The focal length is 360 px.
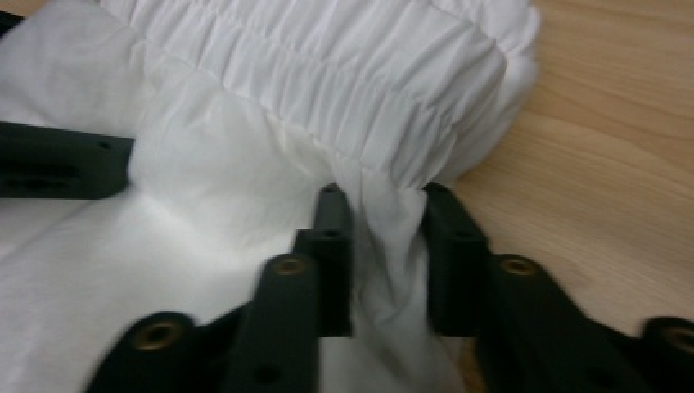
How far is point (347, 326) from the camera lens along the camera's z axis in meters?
0.077

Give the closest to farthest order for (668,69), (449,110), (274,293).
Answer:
(274,293), (449,110), (668,69)

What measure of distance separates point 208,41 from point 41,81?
6.6 cm

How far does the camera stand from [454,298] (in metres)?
0.073

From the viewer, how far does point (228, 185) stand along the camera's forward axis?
11.1 cm

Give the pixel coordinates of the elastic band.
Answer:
[328,81]

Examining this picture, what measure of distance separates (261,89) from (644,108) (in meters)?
0.130

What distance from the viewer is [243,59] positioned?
0.394 feet

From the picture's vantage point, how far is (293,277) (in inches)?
2.54

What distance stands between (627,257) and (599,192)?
21mm

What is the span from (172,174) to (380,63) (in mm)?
74

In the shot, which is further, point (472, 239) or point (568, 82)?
point (568, 82)

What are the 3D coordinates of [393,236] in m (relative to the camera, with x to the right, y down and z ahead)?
(0.012, 0.010, 0.088)

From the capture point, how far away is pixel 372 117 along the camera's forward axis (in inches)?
3.75

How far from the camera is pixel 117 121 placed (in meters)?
0.130

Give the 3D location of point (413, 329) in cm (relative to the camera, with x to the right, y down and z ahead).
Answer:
(1.5, 3.0, 8.1)

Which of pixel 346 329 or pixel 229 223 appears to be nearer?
pixel 346 329

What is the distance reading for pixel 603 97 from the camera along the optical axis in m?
0.125
